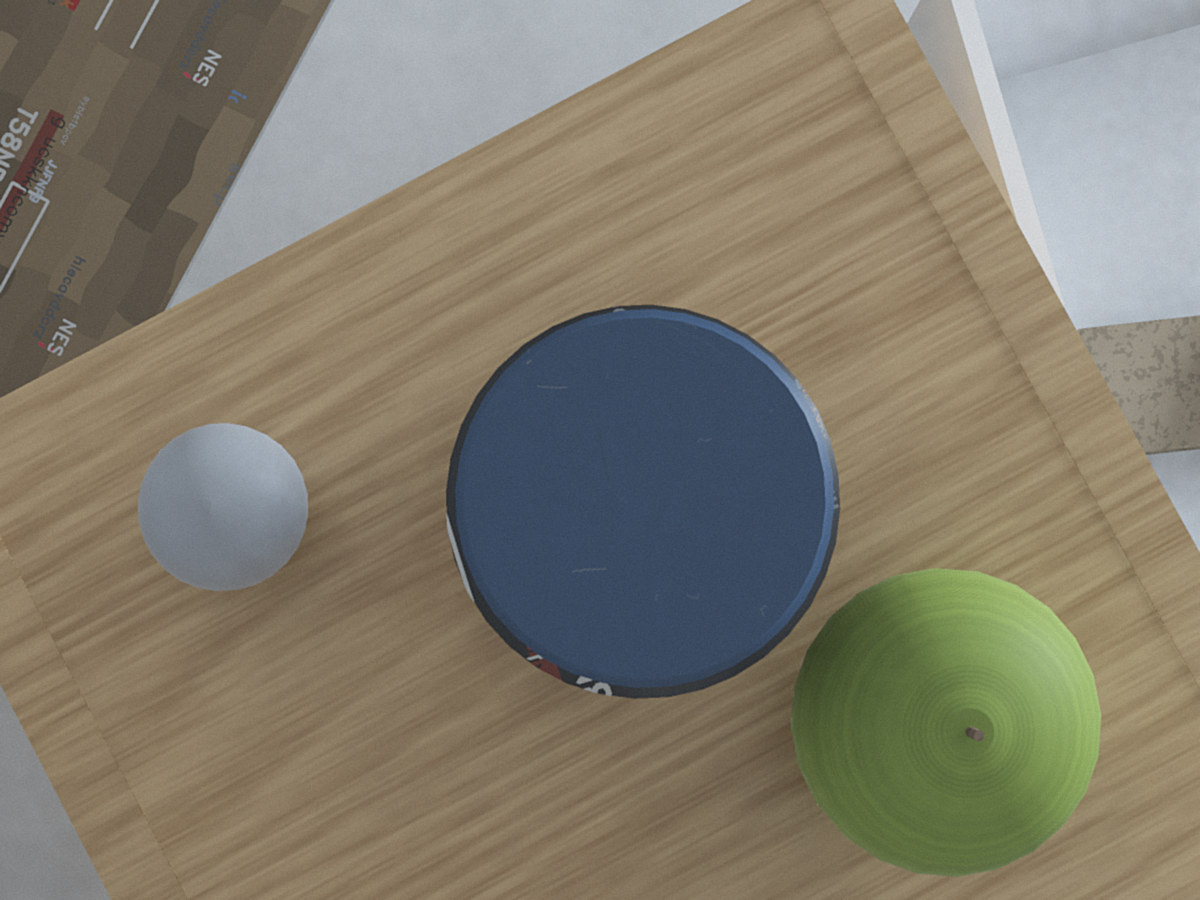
Input: I'd like the distance from the camera to the point at 848,227. I need it in cm.
Output: It's about 53.4 cm away.
Input: I'd like the distance from the camera to the jar at 642,501. I need it in cm.
Output: It's about 41.4 cm away.
Input: I'd like the distance from the camera to the point at 392,869. I need it in cm.
Output: It's about 52.4 cm away.
Input: I'd like the distance from the camera to the ball at 222,507. I need it in cm.
Output: It's about 48.7 cm away.
Input: I'd like the distance from the camera to the point at 1062,62. I need it in cm.
Output: It's about 94.5 cm away.
Input: I'd like the distance from the camera to the point at 171,264. I need it in cm.
Output: It's about 174.4 cm away.
